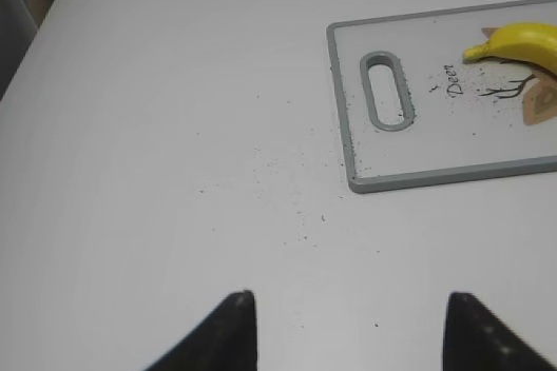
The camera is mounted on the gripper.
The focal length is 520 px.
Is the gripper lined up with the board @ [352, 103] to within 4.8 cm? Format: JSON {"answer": true}
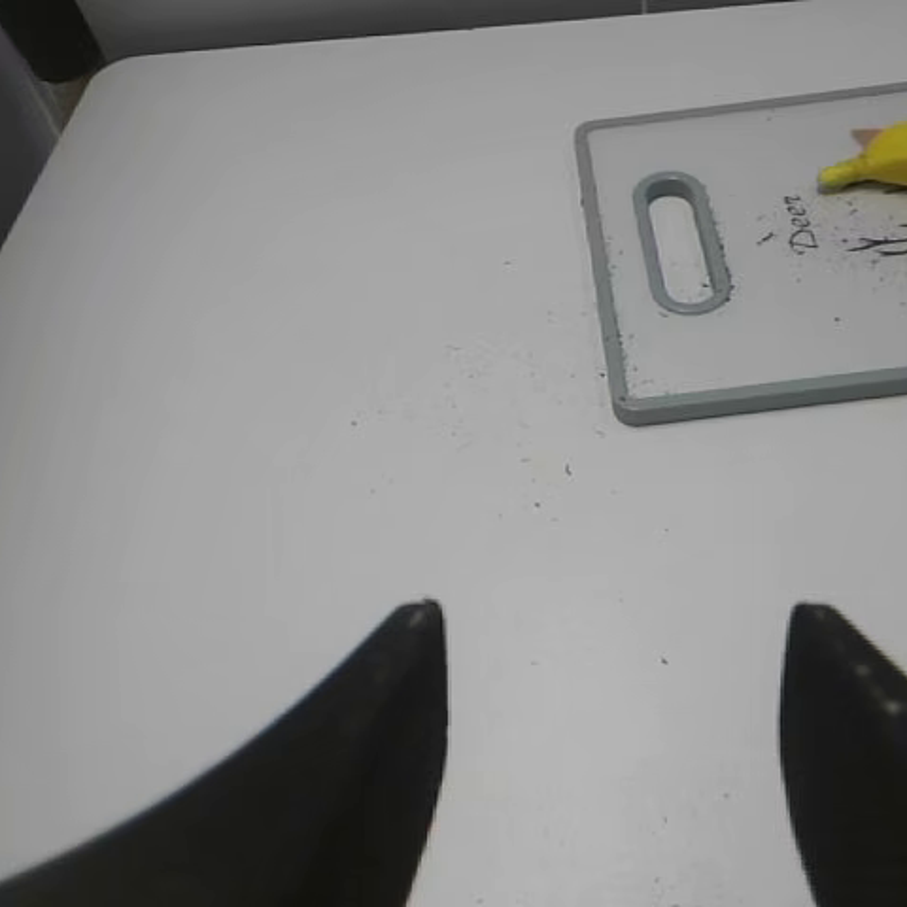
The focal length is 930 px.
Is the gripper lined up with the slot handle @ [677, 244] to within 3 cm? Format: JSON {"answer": false}
